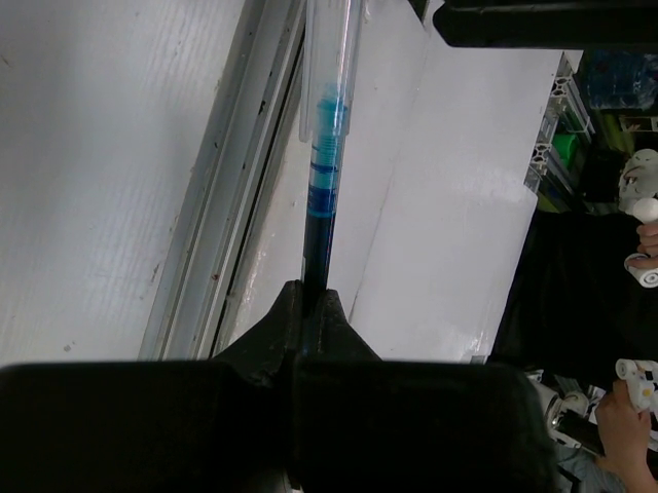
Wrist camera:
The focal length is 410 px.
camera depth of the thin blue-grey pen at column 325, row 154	121 mm.
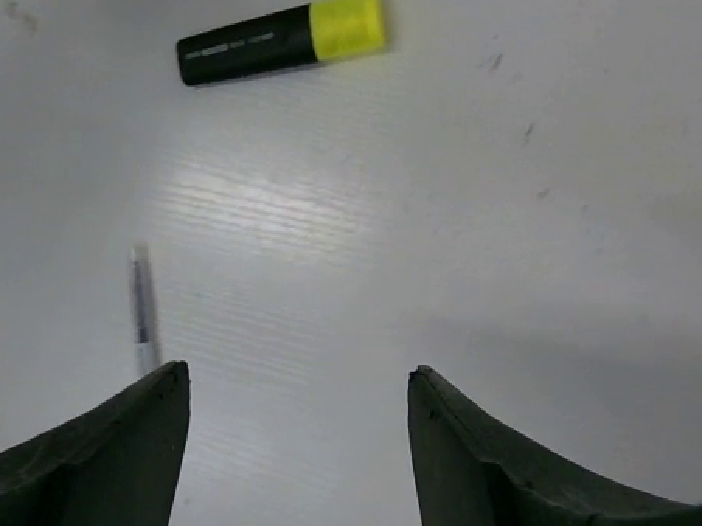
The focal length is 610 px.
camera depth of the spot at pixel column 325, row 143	312 mm.
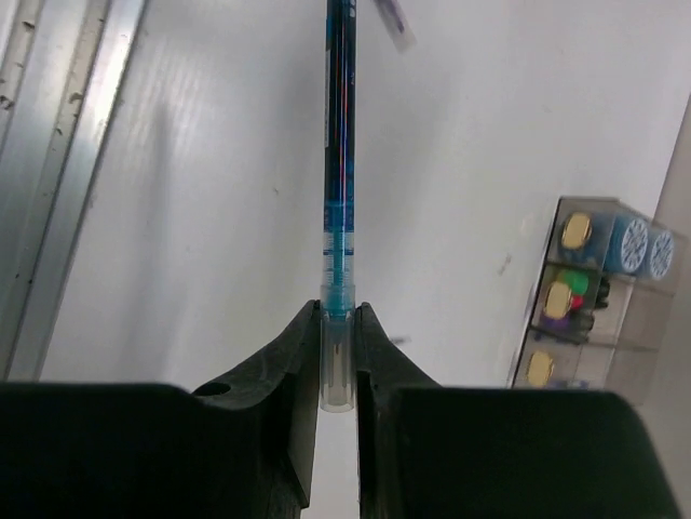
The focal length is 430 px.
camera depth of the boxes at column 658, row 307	596 mm.
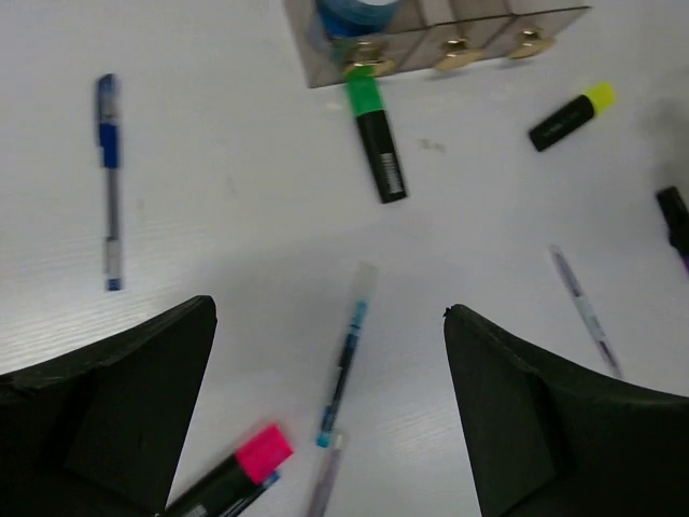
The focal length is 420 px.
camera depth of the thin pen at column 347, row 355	324 mm.
